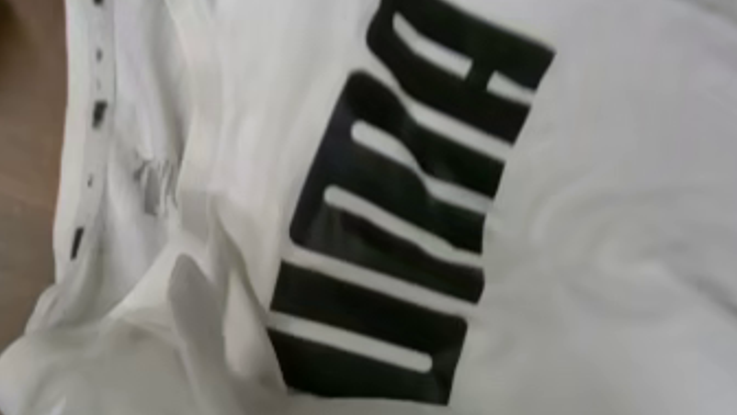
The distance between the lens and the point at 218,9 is 31.0 centimetres.
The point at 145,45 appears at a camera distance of 29.8 centimetres.
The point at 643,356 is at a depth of 31.5 centimetres.
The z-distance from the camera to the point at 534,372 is 31.1 centimetres.
